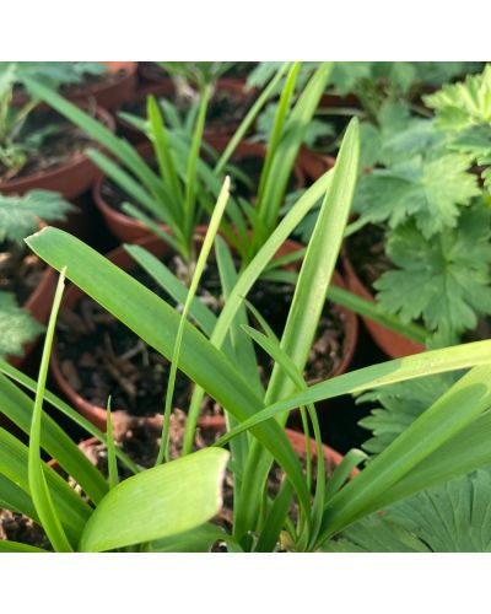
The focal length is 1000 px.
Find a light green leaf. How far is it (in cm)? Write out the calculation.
Pixel: (157, 502)
Opposite edges: (79, 544), (227, 458)
Apparent size = sqrt((227 - 79)^2 + (544 - 458)^2) = 171 px
Actual size ≈ 4.3 cm
Distance from the camera = focal length * actual size / apparent size = 1000 * 4.3 / 171 = 25.1 cm
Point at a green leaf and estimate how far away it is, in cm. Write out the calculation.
Pixel: (163, 335)
Opposite edges: (43, 230), (306, 488)
Apparent size = sqrt((306 - 43)^2 + (488 - 230)^2) = 368 px
Actual size ≈ 10.4 cm
Distance from the camera = focal length * actual size / apparent size = 1000 * 10.4 / 368 = 28.3 cm
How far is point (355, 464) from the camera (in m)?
0.322
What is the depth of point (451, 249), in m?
0.414
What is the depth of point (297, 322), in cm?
30.8
